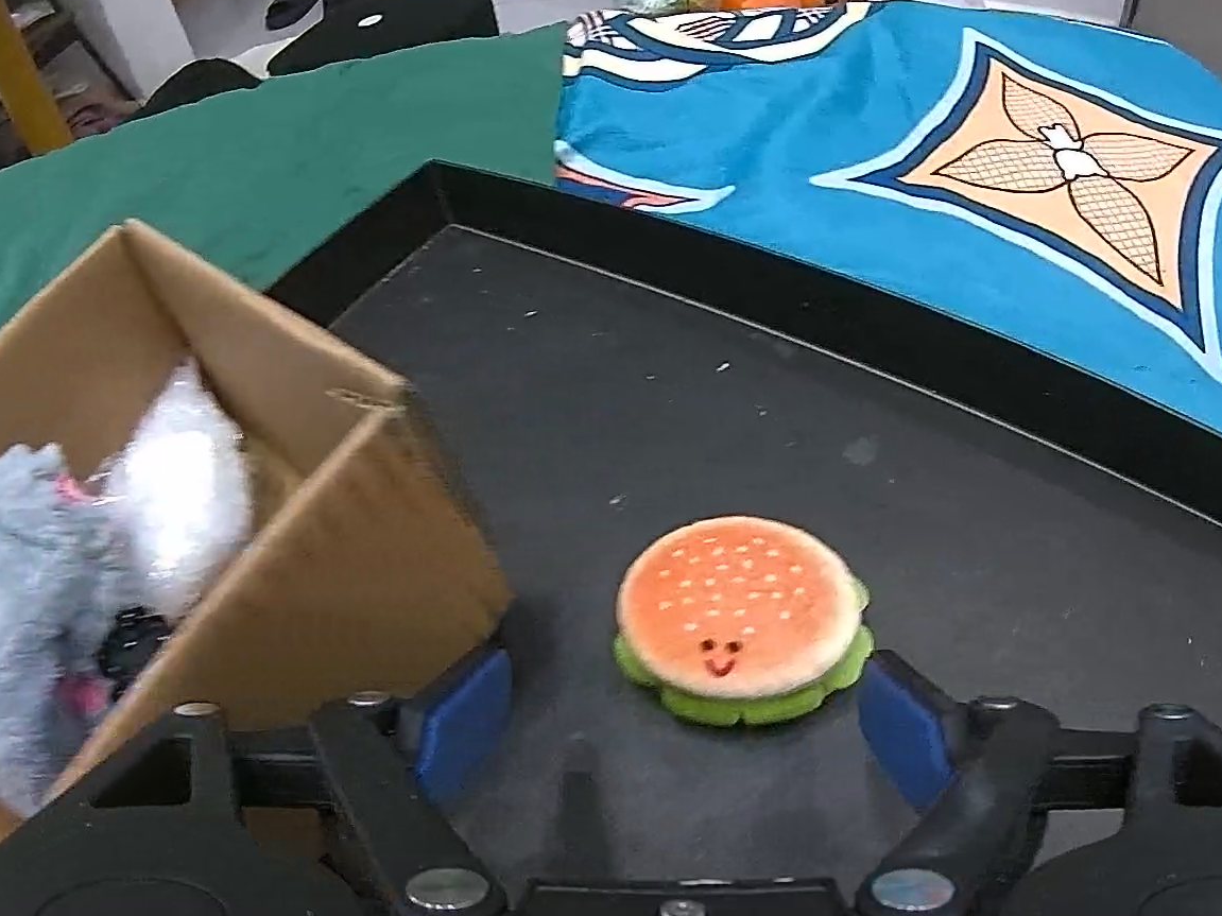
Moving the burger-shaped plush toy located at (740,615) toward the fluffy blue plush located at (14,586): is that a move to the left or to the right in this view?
Left
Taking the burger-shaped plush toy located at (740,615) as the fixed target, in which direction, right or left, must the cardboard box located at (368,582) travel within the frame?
Right
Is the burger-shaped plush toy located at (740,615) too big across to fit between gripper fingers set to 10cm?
No
